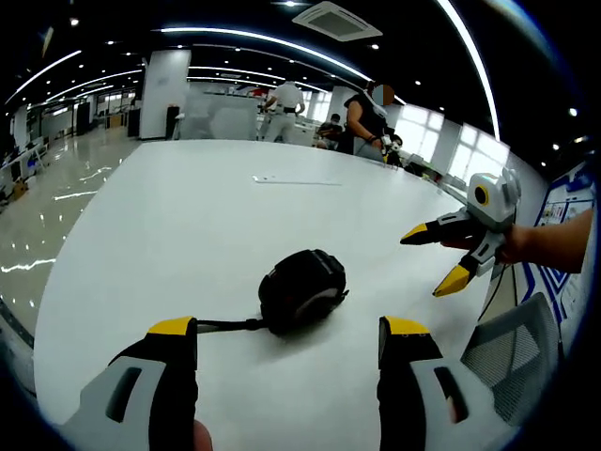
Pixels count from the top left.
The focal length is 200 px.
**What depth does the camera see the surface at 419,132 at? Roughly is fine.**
183 in or so.

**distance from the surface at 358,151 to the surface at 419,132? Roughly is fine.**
~200 in

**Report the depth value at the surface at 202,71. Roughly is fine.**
163 in from the camera.

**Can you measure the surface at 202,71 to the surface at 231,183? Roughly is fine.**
257 in or so.

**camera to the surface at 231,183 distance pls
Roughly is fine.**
It's about 19 in away.

